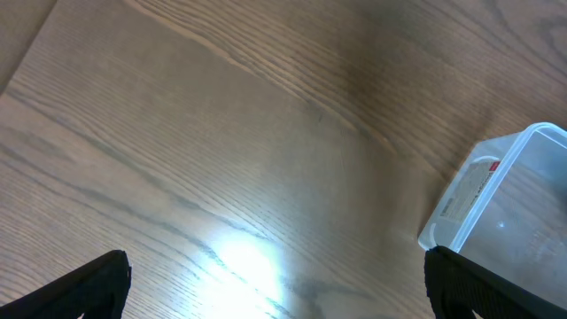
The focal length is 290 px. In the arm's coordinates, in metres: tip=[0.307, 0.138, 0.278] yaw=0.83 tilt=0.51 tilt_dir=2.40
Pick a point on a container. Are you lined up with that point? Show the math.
Container: at (499, 218)
Going straight down, the gripper lands at: (283, 197)
Gap right in the picture ~ 0.286 m
Gap up in the picture ~ -0.026 m
Picture right, in the arm's axes = (cos(yaw), sin(yaw)) = (cos(0.83), sin(0.83)) = (0.675, 0.738)
Picture up, in the arm's axes = (-sin(yaw), cos(yaw)) = (-0.738, 0.675)
Move = gap right * picture right + gap up * picture up = 0.286 * (0.675, 0.738) + (-0.026) * (-0.738, 0.675) = (0.212, 0.194) m
Target = tip + move = (0.307, 0.138) + (0.212, 0.194) = (0.519, 0.332) m
Length of the move = sqrt(0.212**2 + 0.194**2) = 0.287 m
Lined up (within 0.02 m)? 0.287 >= 0.02, so no
